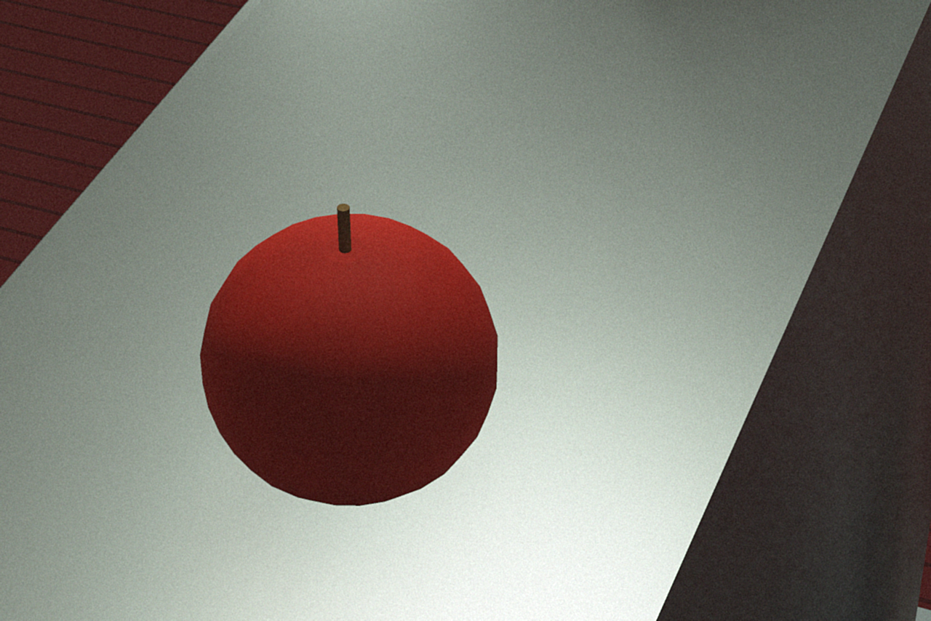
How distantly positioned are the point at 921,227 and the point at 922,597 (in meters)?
1.64

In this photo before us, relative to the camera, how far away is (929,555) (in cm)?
238.1

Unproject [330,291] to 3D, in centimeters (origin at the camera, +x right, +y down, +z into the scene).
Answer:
(-2.6, -0.4, 47.5)

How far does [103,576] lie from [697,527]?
4.72 inches

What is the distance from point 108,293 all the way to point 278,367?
0.335 feet

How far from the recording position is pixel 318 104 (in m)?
0.62

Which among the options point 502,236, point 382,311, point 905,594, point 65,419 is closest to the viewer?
point 382,311

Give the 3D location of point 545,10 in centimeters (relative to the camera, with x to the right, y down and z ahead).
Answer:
(2.1, -8.0, 66.0)

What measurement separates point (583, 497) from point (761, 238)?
10.0 cm

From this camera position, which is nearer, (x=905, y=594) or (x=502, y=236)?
(x=502, y=236)

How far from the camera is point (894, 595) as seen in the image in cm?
92.8

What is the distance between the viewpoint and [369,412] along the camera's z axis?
0.47m

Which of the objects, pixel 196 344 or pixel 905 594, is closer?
pixel 196 344

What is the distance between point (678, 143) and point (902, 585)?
38.6 cm

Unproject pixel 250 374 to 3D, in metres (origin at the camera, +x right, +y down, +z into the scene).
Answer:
(-0.041, 0.012, 0.476)

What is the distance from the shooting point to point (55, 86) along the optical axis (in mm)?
3042

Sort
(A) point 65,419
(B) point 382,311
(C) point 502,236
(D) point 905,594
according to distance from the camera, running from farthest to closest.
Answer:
(D) point 905,594 → (C) point 502,236 → (A) point 65,419 → (B) point 382,311

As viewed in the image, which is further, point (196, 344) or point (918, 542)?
point (918, 542)

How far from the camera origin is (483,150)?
60.8cm

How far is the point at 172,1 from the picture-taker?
3200 mm

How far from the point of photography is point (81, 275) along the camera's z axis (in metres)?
0.57

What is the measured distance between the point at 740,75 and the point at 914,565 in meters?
0.40

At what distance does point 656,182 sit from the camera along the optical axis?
1.957 ft
